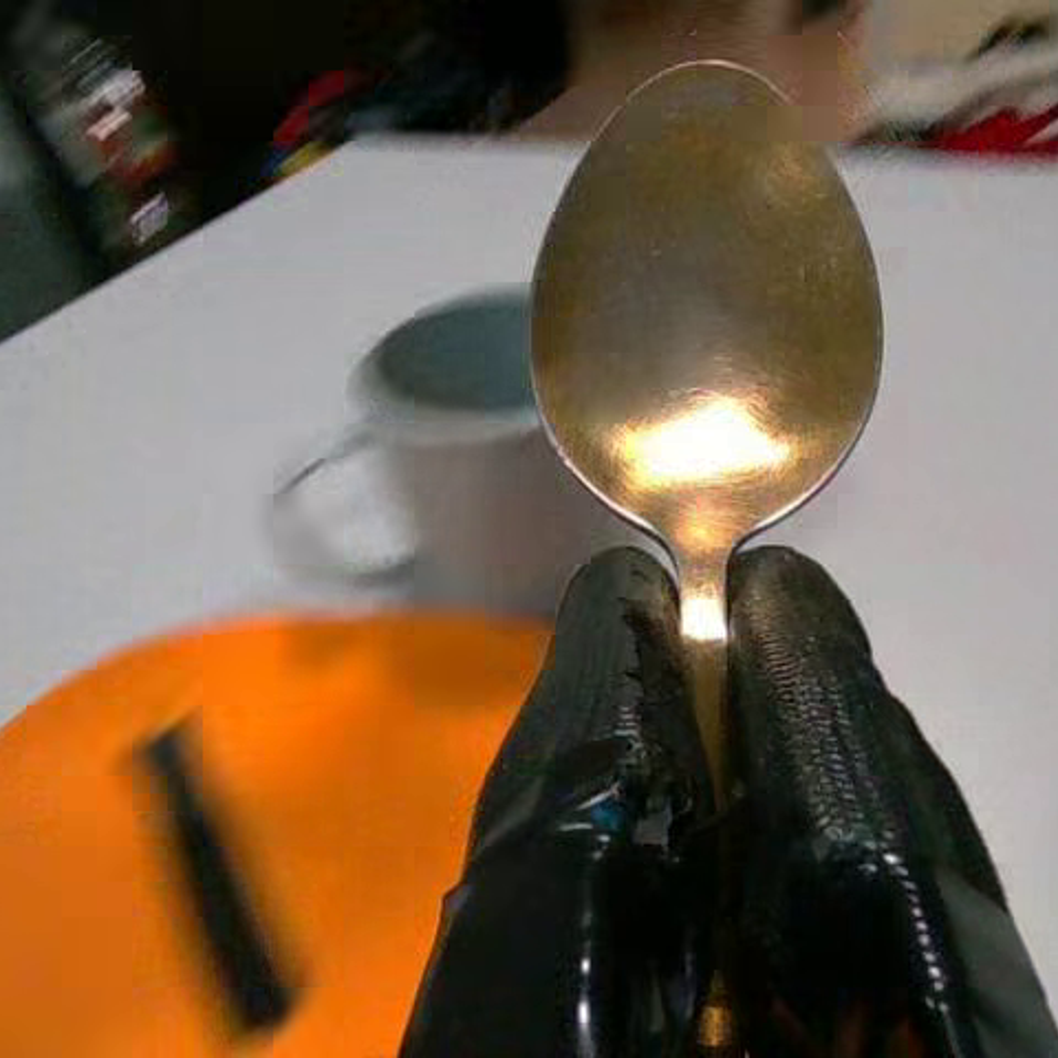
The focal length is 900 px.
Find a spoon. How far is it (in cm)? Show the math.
Position in the image: (706, 309)
Opposite edges: (532, 309), (843, 461)
Size in the image = sqrt((843 - 532)^2 + (461 - 309)^2) = 346 px
Real size ≈ 4.5 cm
Distance = focal length * real size / size in the image = 900 * 4.5 / 346 = 11.7 cm
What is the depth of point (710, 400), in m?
0.114
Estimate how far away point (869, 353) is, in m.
0.113
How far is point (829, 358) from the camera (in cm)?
11.3
